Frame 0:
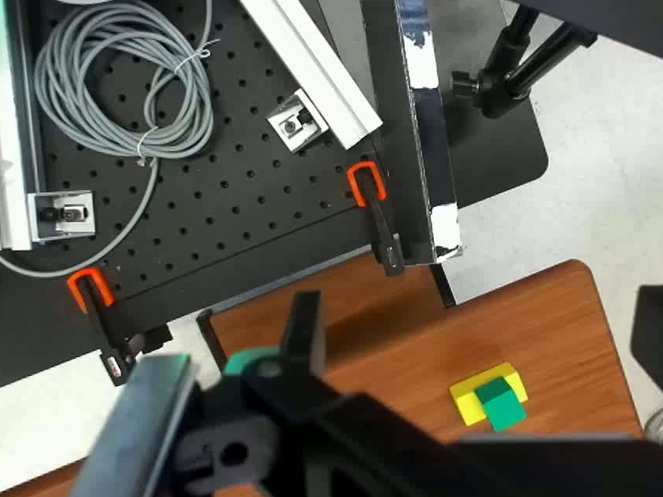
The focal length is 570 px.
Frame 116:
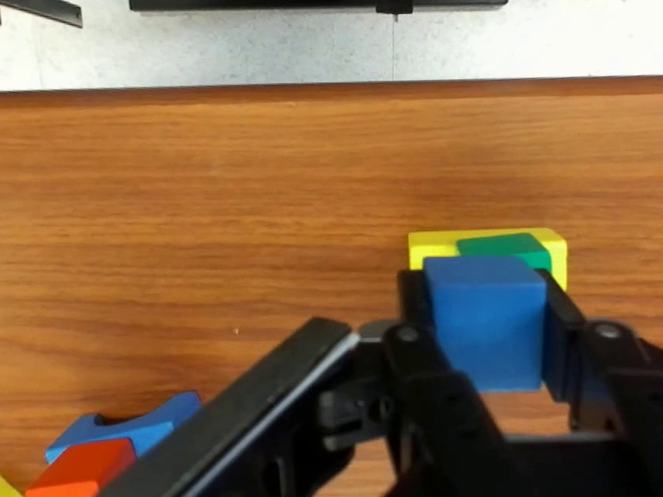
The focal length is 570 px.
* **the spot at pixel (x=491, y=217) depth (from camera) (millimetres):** 244
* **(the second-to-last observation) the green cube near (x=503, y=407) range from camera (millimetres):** 475
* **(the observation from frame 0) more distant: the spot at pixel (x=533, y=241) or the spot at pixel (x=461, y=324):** spot at pixel (x=533, y=241)
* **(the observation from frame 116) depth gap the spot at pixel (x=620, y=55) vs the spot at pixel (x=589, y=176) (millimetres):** 668
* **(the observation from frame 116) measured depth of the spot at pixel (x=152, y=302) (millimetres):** 272
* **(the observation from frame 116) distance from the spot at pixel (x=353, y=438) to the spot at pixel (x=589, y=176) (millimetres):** 171
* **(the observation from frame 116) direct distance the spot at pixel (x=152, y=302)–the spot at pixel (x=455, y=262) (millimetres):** 159
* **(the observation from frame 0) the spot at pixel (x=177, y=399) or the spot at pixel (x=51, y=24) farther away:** spot at pixel (x=51, y=24)
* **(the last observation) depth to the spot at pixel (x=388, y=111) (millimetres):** 242
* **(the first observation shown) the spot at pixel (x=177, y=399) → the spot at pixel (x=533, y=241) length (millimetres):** 1268
